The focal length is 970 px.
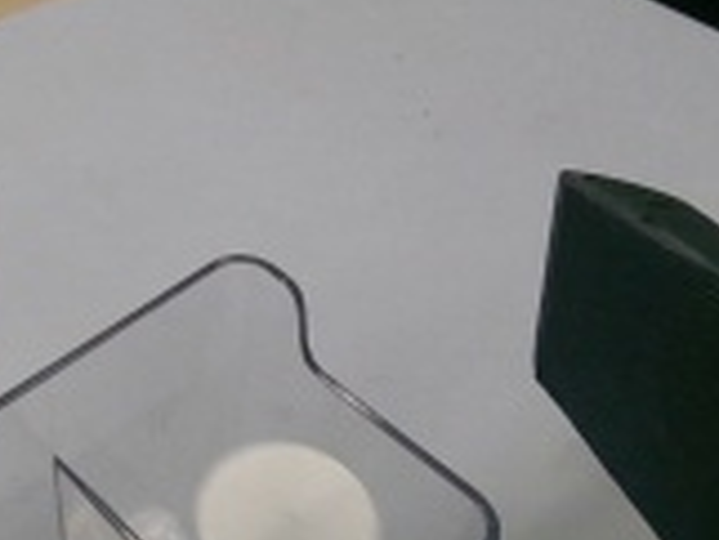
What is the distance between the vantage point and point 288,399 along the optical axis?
0.572ft

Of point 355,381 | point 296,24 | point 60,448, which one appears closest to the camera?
point 60,448

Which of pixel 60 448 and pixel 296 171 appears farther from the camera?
pixel 296 171

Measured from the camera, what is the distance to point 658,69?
0.427m

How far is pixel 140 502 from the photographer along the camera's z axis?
18.4 centimetres

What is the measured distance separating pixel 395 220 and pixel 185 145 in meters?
0.080

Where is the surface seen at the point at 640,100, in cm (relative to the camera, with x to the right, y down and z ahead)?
(11.0, -6.9, 40.9)

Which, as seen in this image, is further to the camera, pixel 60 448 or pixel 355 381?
pixel 355 381

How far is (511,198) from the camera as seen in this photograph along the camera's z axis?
35.2 centimetres

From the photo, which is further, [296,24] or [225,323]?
[296,24]

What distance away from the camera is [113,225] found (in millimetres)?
311

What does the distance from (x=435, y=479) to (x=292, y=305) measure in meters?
0.036

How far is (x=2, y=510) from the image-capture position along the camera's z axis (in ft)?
0.489

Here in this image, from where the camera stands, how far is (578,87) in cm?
41.0

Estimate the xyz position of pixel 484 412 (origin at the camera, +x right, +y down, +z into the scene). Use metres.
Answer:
(0.033, 0.040, 0.282)

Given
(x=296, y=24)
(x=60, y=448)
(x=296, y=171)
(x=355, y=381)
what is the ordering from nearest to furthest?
1. (x=60, y=448)
2. (x=355, y=381)
3. (x=296, y=171)
4. (x=296, y=24)

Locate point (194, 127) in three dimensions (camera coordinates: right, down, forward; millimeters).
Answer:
(-62, -53, 354)

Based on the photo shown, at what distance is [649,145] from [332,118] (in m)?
0.121

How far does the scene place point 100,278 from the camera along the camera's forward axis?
0.962ft

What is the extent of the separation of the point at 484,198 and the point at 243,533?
0.225m

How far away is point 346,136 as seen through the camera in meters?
0.363

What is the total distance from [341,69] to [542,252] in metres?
0.117

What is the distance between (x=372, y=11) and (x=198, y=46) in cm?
8.5
